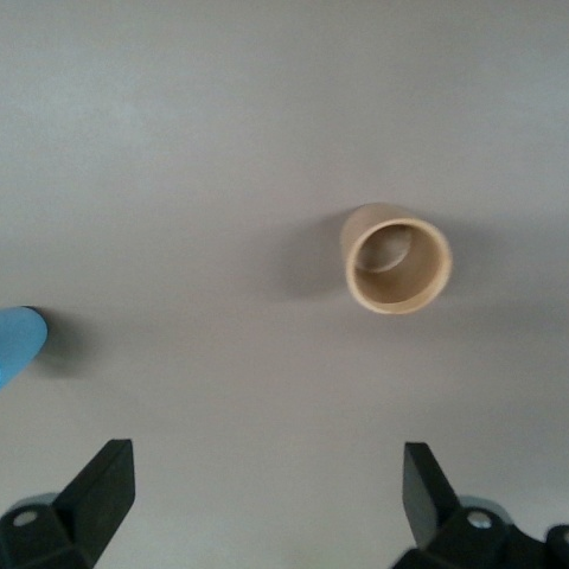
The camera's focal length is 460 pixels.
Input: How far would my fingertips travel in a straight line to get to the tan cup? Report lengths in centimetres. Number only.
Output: 35.5
